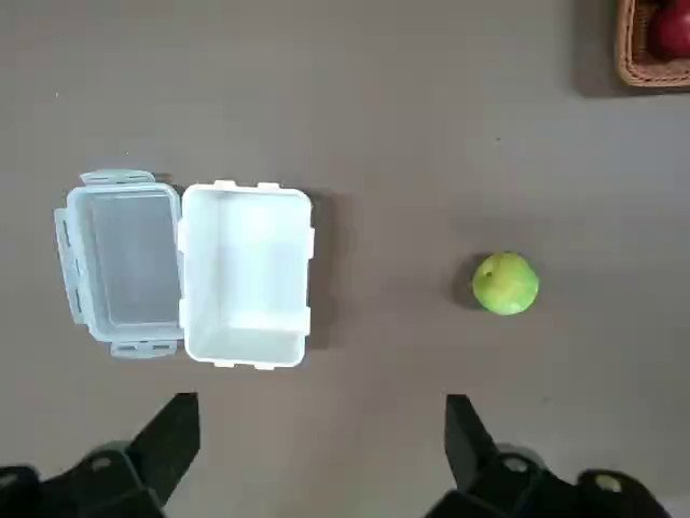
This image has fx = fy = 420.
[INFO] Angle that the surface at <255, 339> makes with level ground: 82 deg
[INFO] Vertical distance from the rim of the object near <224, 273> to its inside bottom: 10.1 cm
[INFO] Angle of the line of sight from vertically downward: 10 deg
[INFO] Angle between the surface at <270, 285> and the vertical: 90 deg
